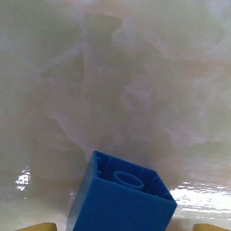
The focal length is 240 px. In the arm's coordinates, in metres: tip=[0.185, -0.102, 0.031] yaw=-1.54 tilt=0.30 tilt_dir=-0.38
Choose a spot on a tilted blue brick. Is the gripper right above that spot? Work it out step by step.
Tilted blue brick: at (116, 219)
Going straight down, the gripper lands at: (124, 220)
Gap right in the image ≈ -0.004 m
Gap up in the image ≈ 0.007 m
Image right, in the arm's axes = (cos(yaw), sin(yaw)) = (cos(-1.54), sin(-1.54)) = (0.031, -1.000)
Image up, in the arm's axes = (-sin(yaw), cos(yaw)) = (1.000, 0.031)
Move = gap right · image right + gap up · image up = -0.004 · (0.031, -1.000) + 0.007 · (1.000, 0.031) = (0.007, 0.004) m
Target = tip + move = (0.185, -0.102) + (0.007, 0.004) = (0.192, -0.098) m
Length of the move = √(0.007² + 0.004²) = 0.008 m
Lined up (within 0.02 m)? 0.008 < 0.02, so yes
